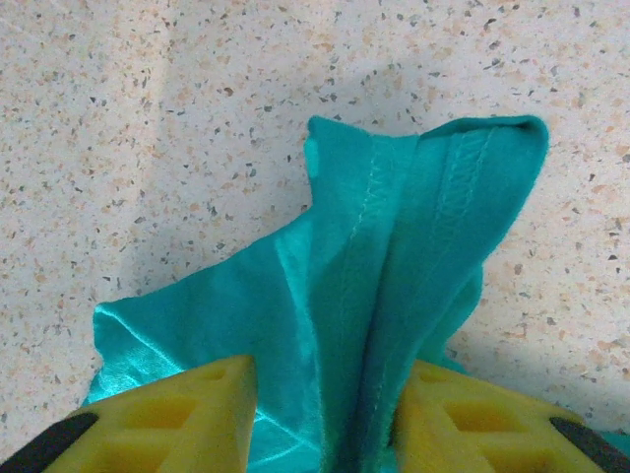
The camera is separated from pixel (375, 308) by 9 centimetres.
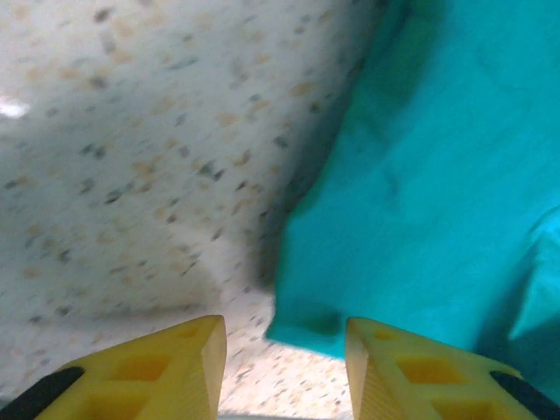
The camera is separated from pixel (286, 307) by 9 centimetres.
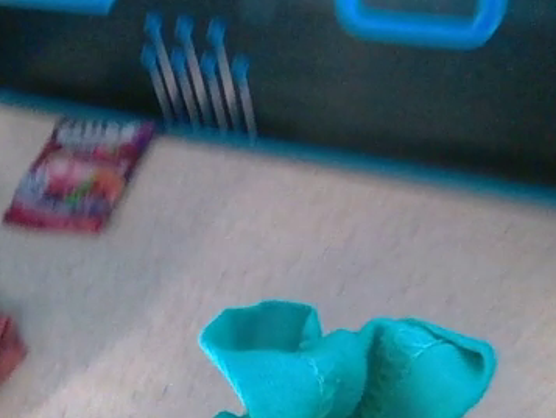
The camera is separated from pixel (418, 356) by 10 centimetres.
